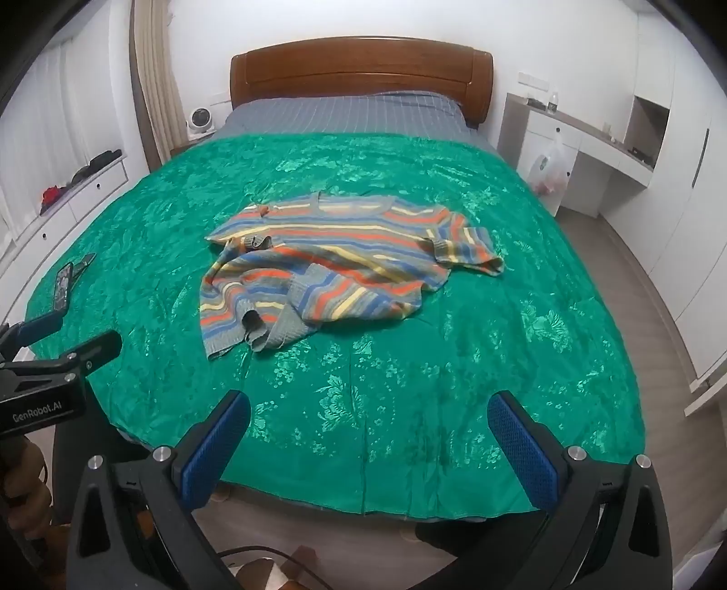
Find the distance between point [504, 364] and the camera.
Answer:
I'd estimate 30.9 centimeters.
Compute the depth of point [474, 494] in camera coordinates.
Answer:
22.9 centimeters, roughly.
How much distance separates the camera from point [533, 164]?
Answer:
Estimated at 128.3 centimeters.
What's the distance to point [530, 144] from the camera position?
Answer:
I'd estimate 122.8 centimeters.
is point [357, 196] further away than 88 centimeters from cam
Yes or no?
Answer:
No.
